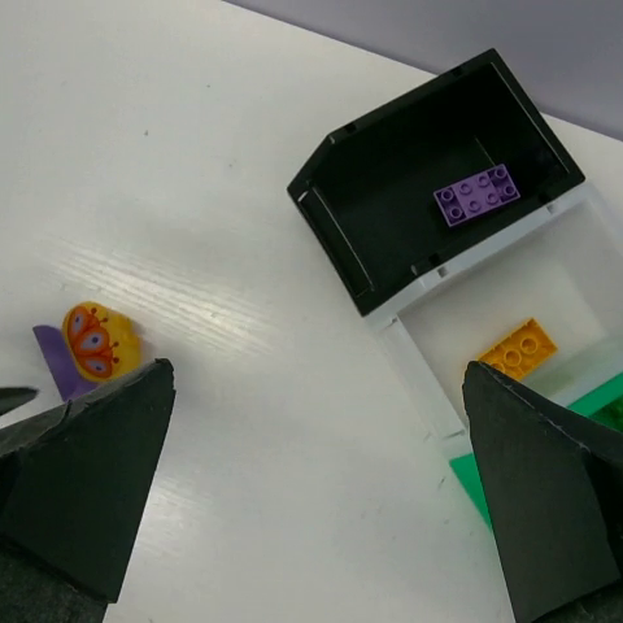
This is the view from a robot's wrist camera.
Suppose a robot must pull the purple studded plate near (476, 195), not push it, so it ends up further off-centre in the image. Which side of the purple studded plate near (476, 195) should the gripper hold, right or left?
right

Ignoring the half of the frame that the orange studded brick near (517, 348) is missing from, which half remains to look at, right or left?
right

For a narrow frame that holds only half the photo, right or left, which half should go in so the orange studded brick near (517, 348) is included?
right

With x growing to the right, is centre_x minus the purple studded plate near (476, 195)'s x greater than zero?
no

